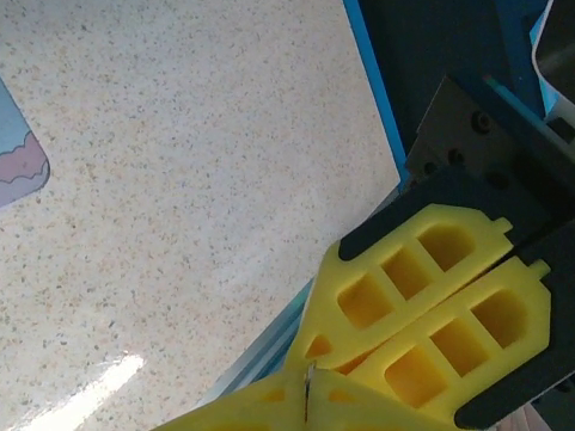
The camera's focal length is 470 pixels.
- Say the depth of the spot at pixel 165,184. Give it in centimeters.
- I'd say 37.3 centimeters.
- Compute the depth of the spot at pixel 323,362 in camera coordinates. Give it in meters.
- 0.101 meters.
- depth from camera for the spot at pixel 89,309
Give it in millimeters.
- 314 millimeters, roughly.
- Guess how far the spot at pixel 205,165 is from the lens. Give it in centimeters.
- Around 40.7 centimeters.
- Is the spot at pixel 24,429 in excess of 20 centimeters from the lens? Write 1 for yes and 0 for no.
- 1
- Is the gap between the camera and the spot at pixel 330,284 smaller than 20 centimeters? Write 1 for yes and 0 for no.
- 1
